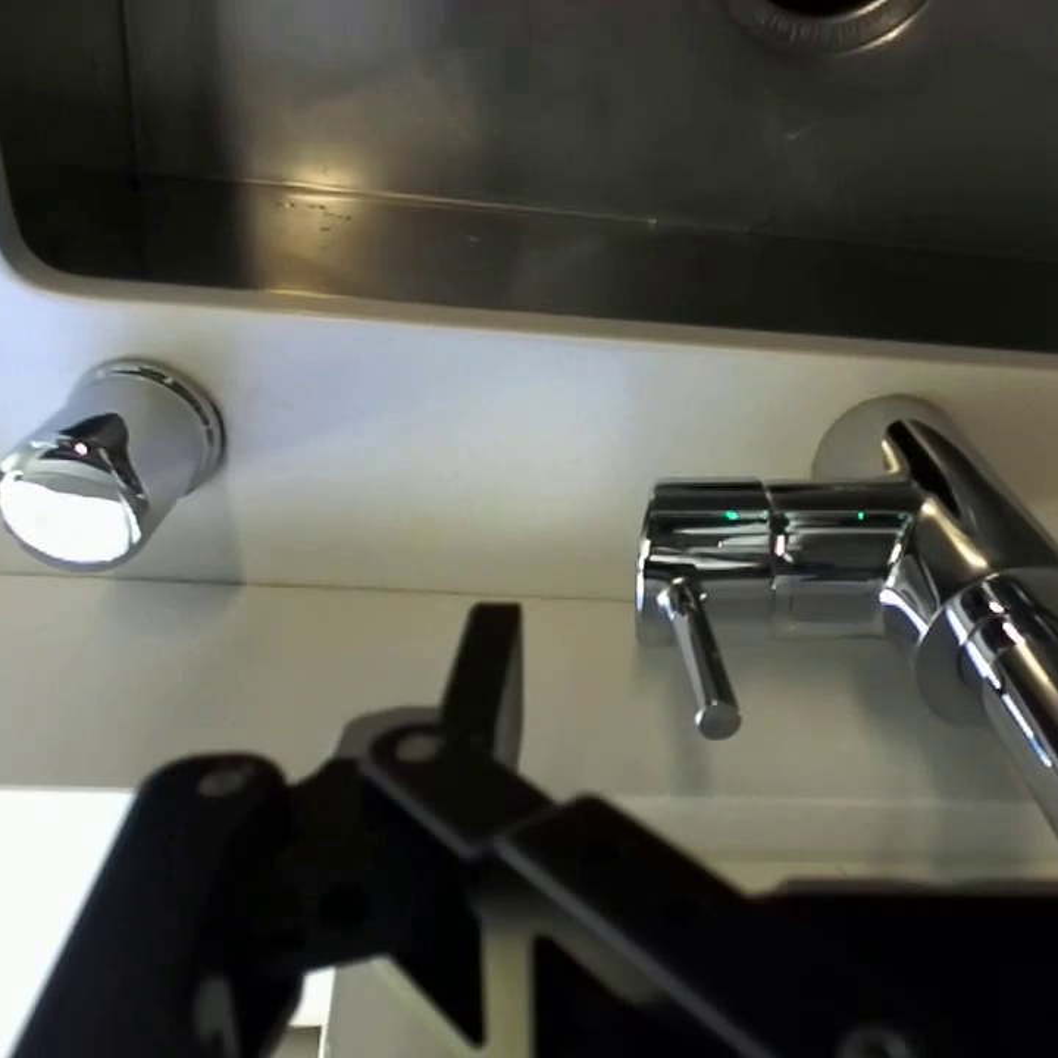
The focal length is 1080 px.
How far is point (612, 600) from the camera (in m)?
0.39
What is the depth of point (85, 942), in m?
0.09
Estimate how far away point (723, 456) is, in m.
0.37
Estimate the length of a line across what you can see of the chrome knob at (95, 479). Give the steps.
Actual size ≈ 7.1 cm
Edge pixels: (25, 550), (195, 380)
Size in pixels = √((195 - 25)² + (550 - 380)²) = 240 px
